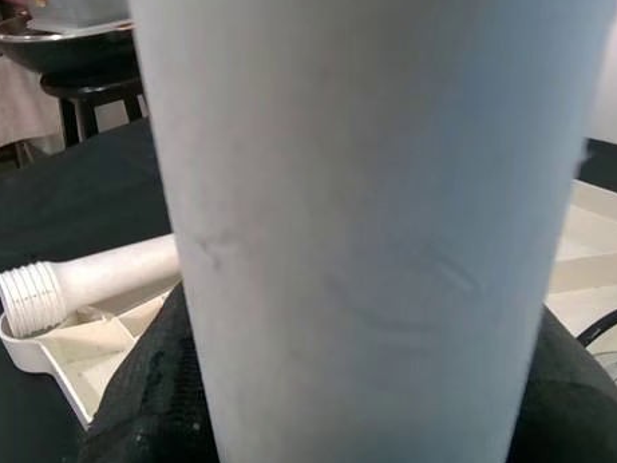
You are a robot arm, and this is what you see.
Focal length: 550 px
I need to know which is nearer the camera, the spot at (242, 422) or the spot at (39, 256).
The spot at (242, 422) is nearer.

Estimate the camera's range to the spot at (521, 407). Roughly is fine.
0.07 metres, roughly.

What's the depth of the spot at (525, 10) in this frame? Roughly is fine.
Roughly 0.04 metres.

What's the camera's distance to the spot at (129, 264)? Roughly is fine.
0.39 metres.

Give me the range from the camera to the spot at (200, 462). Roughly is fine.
0.06 metres from the camera.

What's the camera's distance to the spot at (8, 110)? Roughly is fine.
The spot at (8, 110) sits about 1.04 metres away.

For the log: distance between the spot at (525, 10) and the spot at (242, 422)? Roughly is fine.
Close to 0.05 metres.

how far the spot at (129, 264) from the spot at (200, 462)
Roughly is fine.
Estimated: 0.35 metres.

